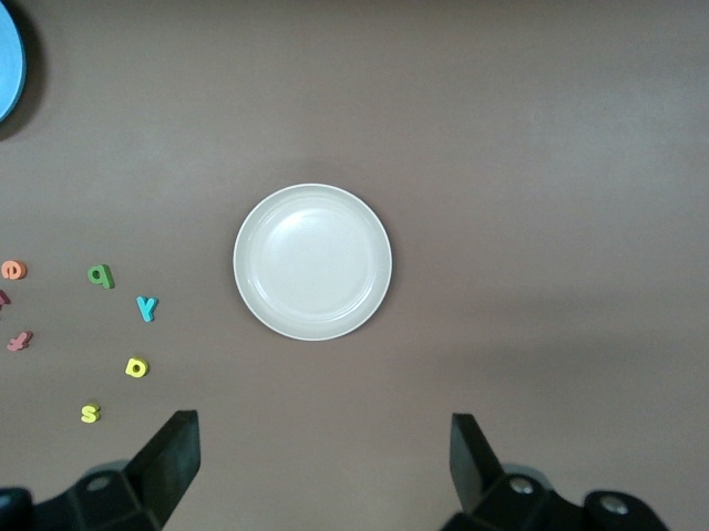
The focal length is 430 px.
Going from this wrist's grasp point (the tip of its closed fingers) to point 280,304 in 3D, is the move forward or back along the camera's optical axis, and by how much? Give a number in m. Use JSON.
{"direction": "forward", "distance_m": 0.400}

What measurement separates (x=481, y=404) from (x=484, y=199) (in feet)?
0.91

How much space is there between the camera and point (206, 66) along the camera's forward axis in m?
0.53

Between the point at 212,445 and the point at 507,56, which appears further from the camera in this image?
the point at 212,445

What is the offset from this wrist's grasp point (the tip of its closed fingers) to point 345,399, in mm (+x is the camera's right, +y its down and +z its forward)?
(-6, 122, 422)

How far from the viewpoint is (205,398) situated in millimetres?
589

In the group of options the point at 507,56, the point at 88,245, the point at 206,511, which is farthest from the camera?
the point at 206,511

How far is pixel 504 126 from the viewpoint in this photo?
0.54 metres

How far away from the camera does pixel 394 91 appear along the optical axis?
53.4cm

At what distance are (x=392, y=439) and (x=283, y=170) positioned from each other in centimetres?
39.3

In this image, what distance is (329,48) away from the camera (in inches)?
20.82

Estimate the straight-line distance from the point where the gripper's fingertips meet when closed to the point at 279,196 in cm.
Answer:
40.5

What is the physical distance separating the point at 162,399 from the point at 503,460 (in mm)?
482

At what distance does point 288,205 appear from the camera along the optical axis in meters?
0.54

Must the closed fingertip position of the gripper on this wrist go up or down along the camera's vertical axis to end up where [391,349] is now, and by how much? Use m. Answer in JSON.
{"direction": "down", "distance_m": 0.050}

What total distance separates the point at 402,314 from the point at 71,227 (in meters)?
0.45

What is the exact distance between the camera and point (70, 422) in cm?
59.7

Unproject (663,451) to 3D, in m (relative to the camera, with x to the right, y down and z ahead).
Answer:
(0.424, 0.257, 0.589)

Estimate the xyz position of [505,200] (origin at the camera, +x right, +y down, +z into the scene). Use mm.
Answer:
(190, -85, 549)

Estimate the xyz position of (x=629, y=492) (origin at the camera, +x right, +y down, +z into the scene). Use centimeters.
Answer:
(38.3, 31.8, 59.6)

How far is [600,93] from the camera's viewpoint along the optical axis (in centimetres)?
53.1

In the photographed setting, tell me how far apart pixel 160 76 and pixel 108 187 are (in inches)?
6.19

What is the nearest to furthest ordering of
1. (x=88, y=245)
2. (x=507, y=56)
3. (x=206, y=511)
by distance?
(x=507, y=56) → (x=88, y=245) → (x=206, y=511)

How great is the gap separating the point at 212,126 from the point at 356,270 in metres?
0.26

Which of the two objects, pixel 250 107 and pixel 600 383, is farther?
pixel 600 383

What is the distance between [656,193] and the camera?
0.55m

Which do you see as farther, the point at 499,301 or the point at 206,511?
the point at 206,511
